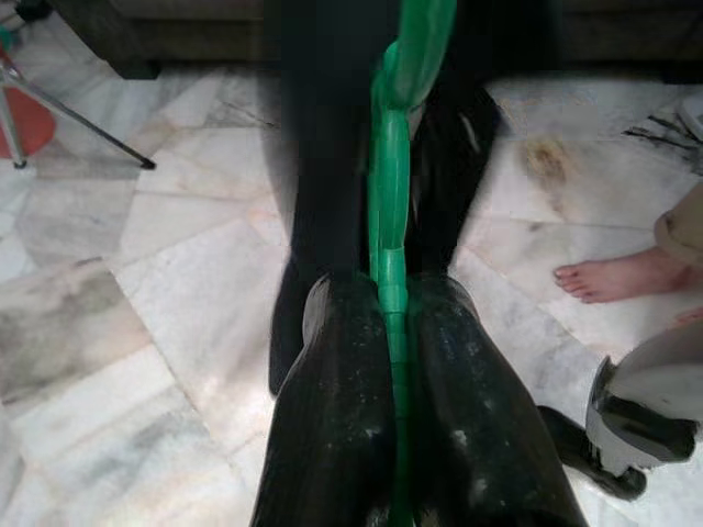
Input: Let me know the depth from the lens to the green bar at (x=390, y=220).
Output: about 0.090 m
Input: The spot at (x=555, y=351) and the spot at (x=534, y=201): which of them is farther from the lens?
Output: the spot at (x=534, y=201)
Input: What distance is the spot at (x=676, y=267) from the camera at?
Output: about 0.855 m
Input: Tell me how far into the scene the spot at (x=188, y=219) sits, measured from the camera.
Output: about 1.088 m
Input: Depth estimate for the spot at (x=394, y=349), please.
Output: about 0.075 m
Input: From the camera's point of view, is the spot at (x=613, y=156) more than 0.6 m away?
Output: yes
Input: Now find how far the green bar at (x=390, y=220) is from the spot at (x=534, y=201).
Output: about 1.047 m
